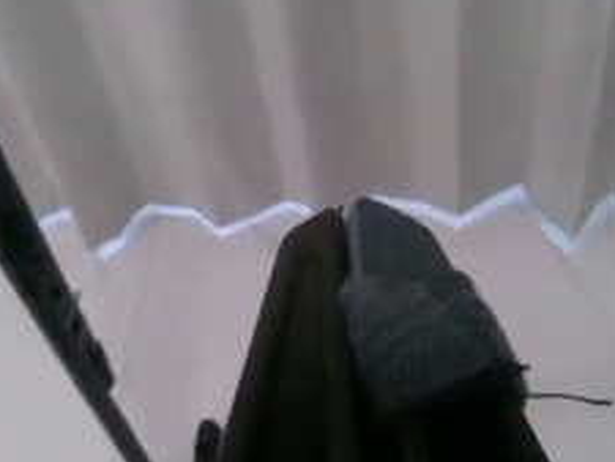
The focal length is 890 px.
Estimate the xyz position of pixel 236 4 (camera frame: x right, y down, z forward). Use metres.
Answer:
(-0.100, -0.321, 1.271)

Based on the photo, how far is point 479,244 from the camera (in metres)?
1.52

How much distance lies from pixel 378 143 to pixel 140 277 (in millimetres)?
477

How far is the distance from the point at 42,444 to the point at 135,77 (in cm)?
59.7

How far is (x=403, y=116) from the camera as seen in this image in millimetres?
1419

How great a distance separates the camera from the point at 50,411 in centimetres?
140.5

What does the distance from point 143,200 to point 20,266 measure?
3.013 feet

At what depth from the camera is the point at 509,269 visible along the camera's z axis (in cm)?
148.2

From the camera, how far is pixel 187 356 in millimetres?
1442

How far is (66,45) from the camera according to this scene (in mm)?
1342

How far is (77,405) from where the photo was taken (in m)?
1.41

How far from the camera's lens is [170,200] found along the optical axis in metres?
1.61

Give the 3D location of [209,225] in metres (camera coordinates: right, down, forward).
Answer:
(-0.178, -0.007, 1.611)

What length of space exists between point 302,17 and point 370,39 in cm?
11.8

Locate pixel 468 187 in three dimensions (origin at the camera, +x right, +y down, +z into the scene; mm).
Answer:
(272, -70, 1502)

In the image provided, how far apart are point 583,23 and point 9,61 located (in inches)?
32.67

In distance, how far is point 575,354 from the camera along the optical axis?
53.98 inches
